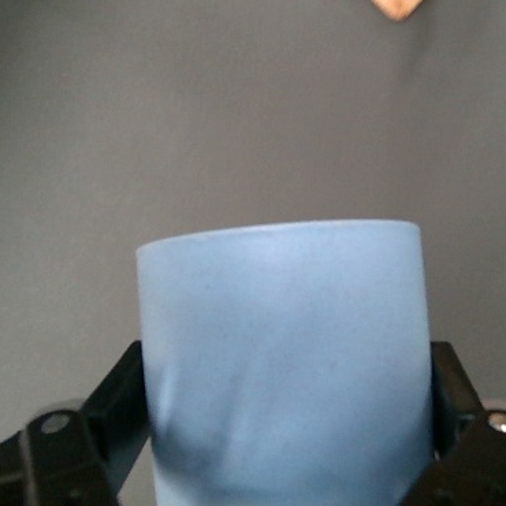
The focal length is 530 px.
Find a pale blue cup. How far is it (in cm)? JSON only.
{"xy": [287, 363], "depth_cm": 11.4}
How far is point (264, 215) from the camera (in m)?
0.542
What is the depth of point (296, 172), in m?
0.530
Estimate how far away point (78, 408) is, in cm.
11.9
